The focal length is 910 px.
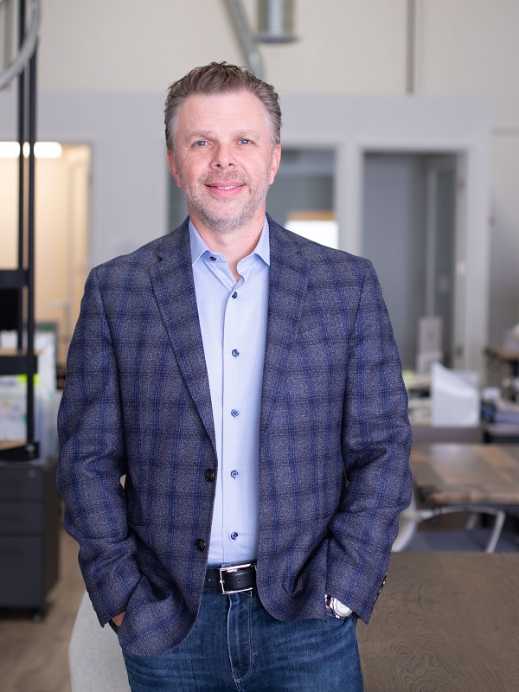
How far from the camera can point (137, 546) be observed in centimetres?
148

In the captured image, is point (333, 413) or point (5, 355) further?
point (5, 355)

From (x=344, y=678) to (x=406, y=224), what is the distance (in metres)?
7.63

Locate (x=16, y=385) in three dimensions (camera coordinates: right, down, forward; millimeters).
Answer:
(-1027, 166, 3848)

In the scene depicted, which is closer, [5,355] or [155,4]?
[5,355]

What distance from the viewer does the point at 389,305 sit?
8.85m

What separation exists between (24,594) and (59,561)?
0.32 meters

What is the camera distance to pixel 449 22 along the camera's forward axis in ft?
24.7

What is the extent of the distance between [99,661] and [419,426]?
7.71 ft

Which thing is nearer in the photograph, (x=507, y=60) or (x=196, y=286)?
(x=196, y=286)

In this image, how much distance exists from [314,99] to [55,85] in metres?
2.12

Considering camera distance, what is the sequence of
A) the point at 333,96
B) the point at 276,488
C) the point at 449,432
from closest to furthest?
1. the point at 276,488
2. the point at 449,432
3. the point at 333,96

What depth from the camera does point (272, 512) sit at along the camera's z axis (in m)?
1.40

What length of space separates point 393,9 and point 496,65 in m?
0.99

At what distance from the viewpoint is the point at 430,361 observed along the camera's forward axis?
543 cm

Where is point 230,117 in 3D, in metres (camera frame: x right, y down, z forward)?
(-0.05, -0.36, 1.44)

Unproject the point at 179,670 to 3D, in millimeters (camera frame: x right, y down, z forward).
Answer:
(-122, 495, 1389)

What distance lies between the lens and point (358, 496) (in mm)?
1453

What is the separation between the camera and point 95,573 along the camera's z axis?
56.4 inches

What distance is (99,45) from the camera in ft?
23.8

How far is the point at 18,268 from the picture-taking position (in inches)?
124

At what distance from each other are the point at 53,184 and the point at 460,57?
151 inches

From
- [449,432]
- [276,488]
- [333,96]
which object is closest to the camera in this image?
[276,488]
